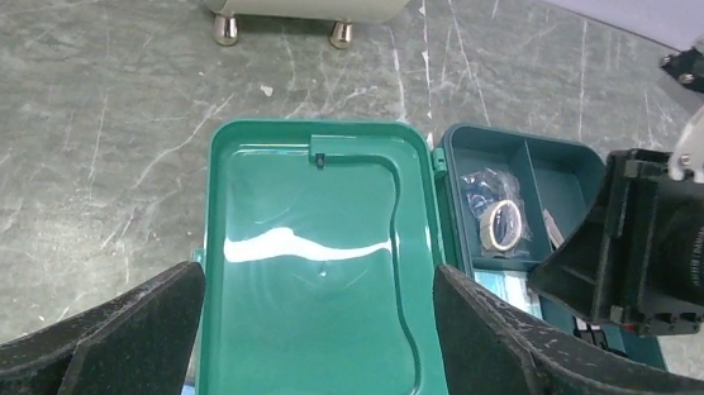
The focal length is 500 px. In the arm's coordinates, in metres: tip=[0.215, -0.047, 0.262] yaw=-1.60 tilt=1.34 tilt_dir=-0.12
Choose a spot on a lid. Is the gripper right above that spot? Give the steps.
Lid: at (319, 350)
Going straight down, the gripper lands at: (236, 366)
Gap right in the image ≈ 0.051 m
Gap up in the image ≈ 0.012 m
Image right, in the arm's axes = (cos(yaw), sin(yaw)) = (cos(-1.60), sin(-1.60)) = (-0.029, -1.000)
Image up, in the arm's axes = (-sin(yaw), cos(yaw)) = (1.000, -0.029)
Move = gap right × image right + gap up × image up = 0.051 × (-0.029, -1.000) + 0.012 × (1.000, -0.029) = (0.011, -0.051) m
Goal = tip + move = (0.215, -0.047) + (0.011, -0.051) = (0.226, -0.098) m
Length of the move = √(0.011² + (-0.051)²) = 0.052 m
Lined up (within 0.02 m)? 0.052 ≥ 0.02, so no
